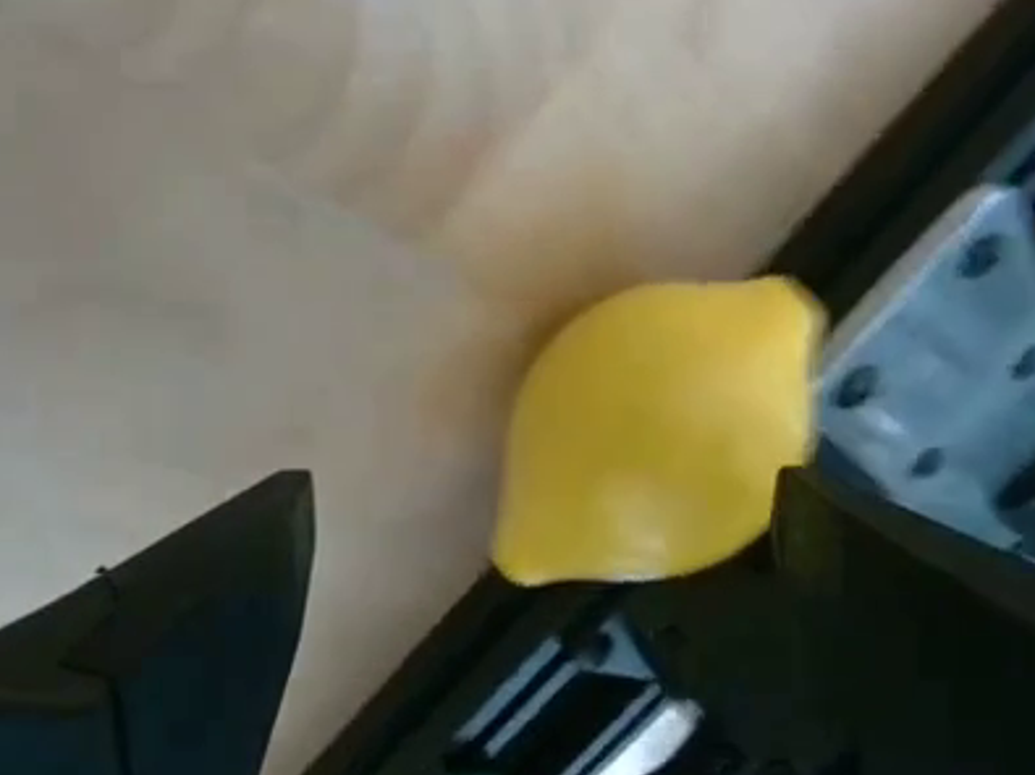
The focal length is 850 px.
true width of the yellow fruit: 47 millimetres
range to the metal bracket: 173 millimetres
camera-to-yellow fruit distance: 126 millimetres
